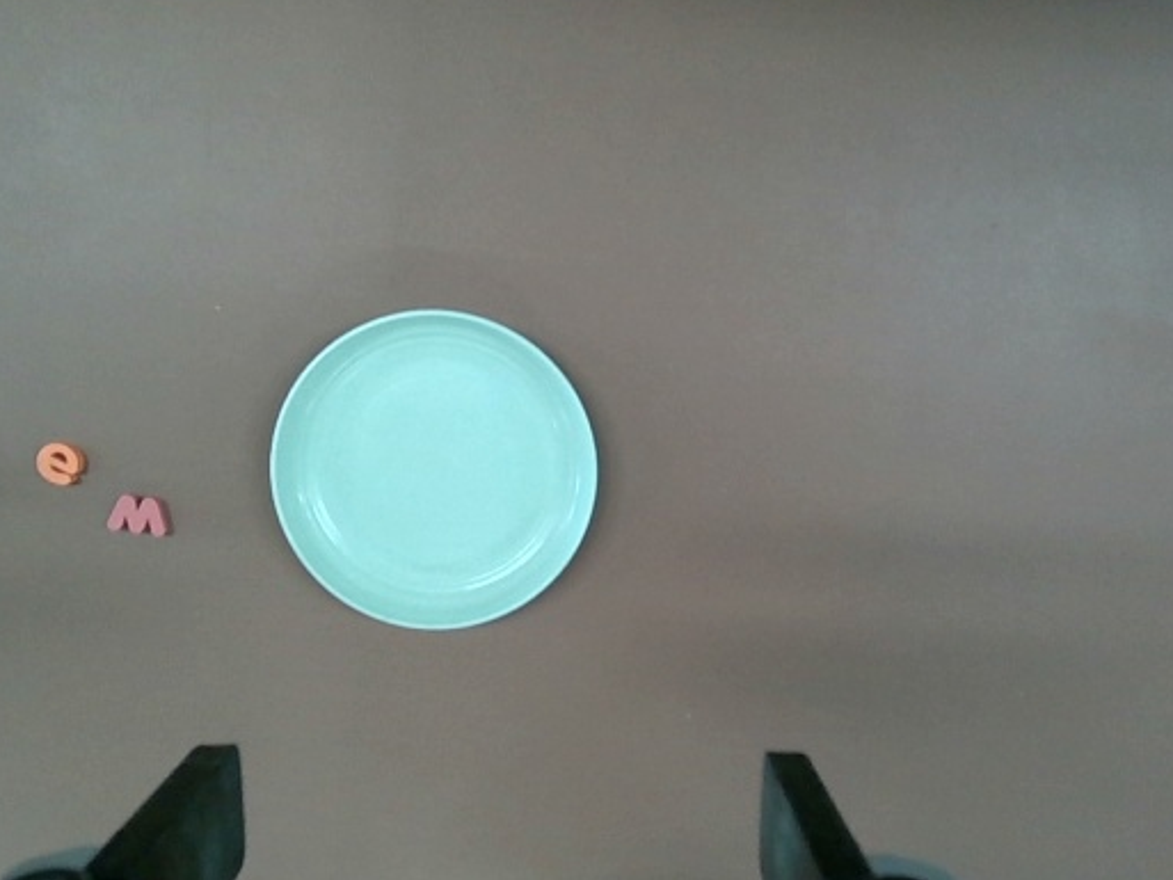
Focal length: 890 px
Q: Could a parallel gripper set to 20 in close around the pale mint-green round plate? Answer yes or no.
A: yes
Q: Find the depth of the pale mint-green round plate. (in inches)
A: about 22.2 in
